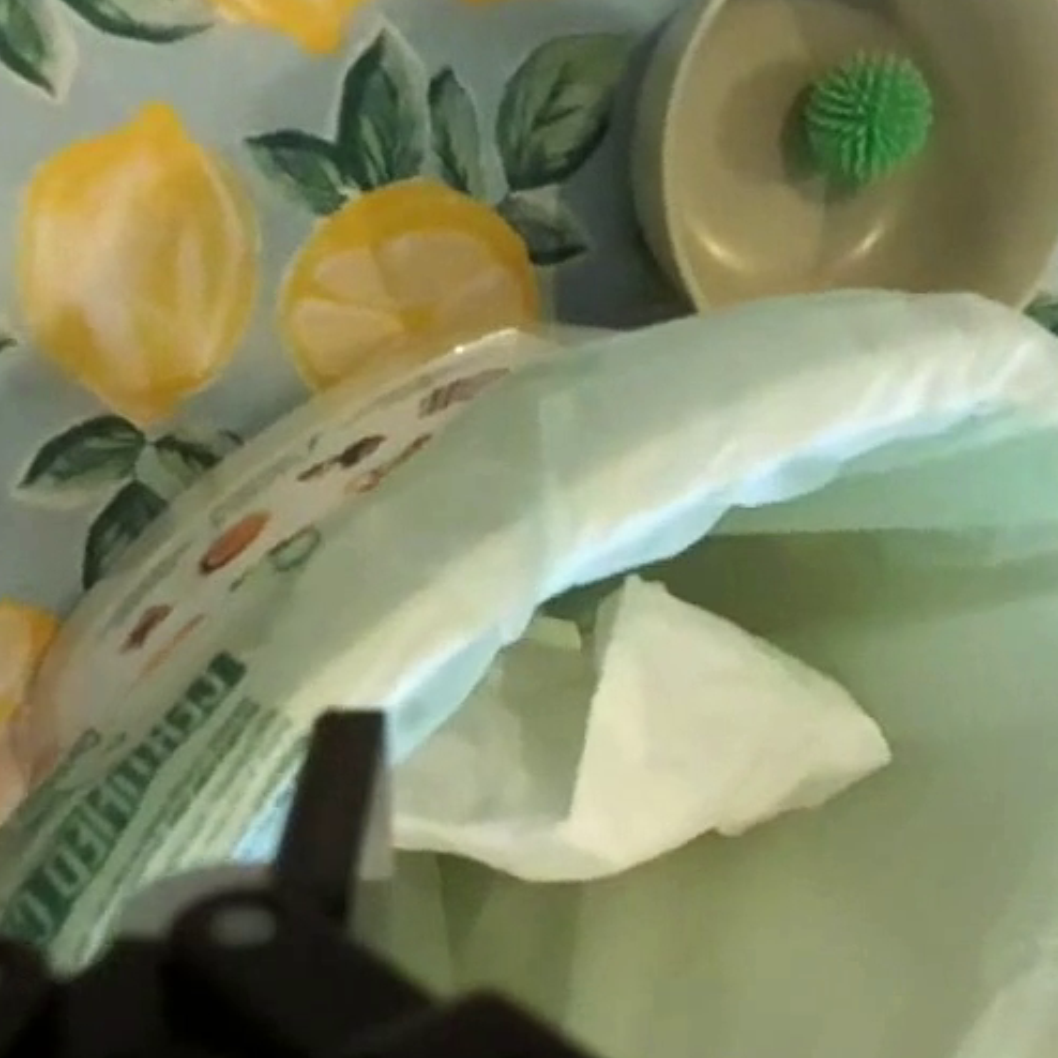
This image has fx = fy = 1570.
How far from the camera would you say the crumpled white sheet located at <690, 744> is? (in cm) Around 36.2 cm.
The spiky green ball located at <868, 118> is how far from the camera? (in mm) Around 481 mm.
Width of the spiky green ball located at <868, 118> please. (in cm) Around 4.4 cm.
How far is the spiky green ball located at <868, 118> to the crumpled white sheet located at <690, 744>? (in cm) Around 22.6 cm.
